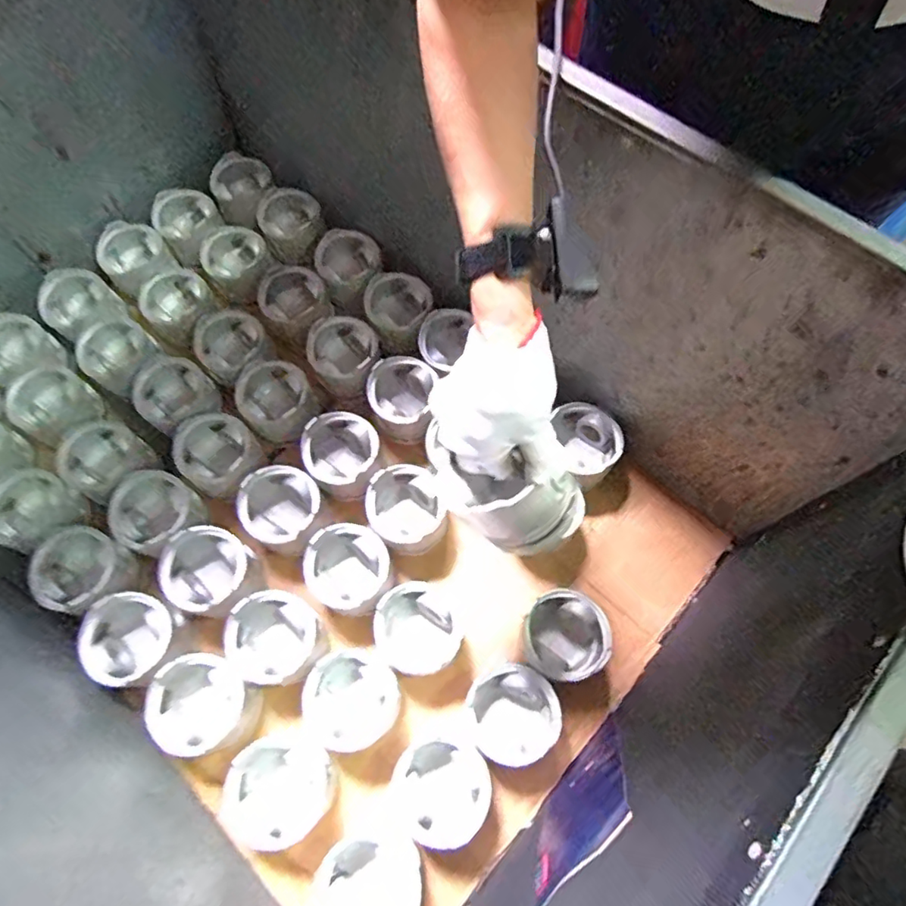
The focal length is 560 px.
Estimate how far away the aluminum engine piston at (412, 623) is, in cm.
71.5
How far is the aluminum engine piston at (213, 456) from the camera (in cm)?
80.1
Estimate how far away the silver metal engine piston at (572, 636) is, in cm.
71.5
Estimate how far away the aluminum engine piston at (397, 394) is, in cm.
82.0
